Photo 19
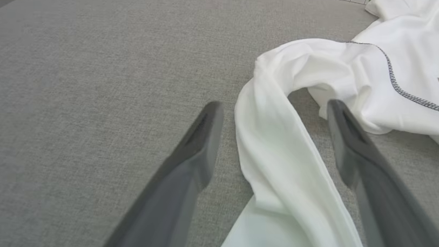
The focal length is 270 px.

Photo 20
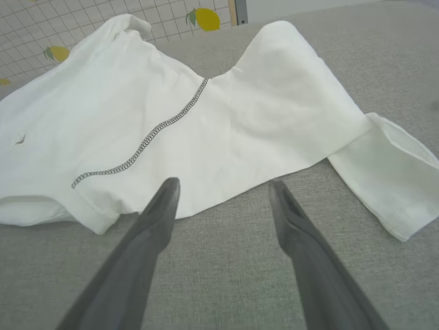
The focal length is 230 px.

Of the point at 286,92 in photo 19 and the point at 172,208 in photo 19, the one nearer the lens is the point at 172,208 in photo 19.
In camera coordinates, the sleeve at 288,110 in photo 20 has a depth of 20 cm.
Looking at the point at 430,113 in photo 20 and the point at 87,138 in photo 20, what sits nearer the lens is the point at 430,113 in photo 20.
